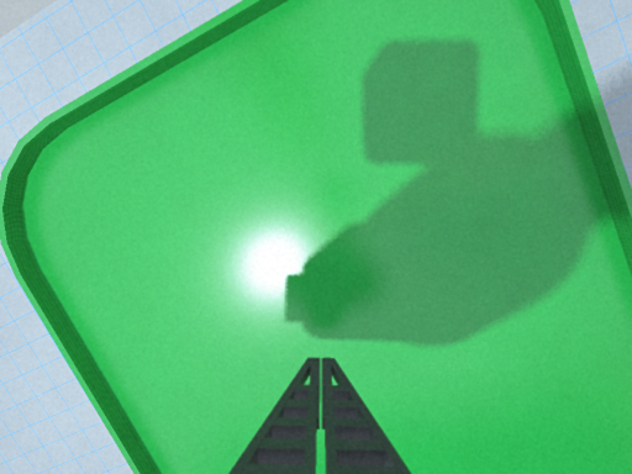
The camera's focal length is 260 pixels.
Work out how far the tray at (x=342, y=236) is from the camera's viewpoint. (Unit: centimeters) ~11.9 cm
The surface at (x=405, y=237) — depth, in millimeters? ~117 mm
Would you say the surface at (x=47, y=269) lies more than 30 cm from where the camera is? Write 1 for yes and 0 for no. 0
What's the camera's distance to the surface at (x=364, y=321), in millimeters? ~124 mm
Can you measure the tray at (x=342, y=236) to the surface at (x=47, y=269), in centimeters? ~15.1 cm
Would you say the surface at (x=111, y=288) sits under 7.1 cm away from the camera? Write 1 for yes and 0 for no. 0
